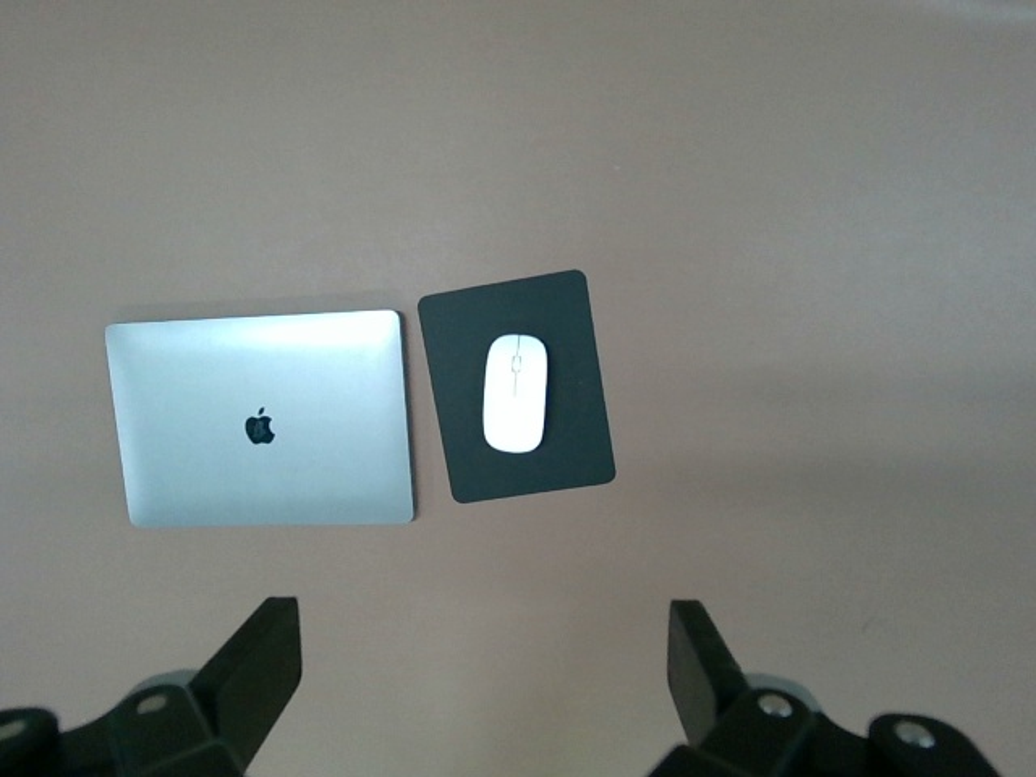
(1) If the image were rotated a full 360 degrees, which side would the silver laptop be on, right or left?
Solution: left
(2) Would someone be mistaken to describe the white mouse as bigger than the silver laptop?
Solution: yes
(3) If the aim is to nudge the silver laptop so it ends up nearer the white mouse, should the gripper contact the silver laptop on its left or right side from the camera's perspective?
Solution: left
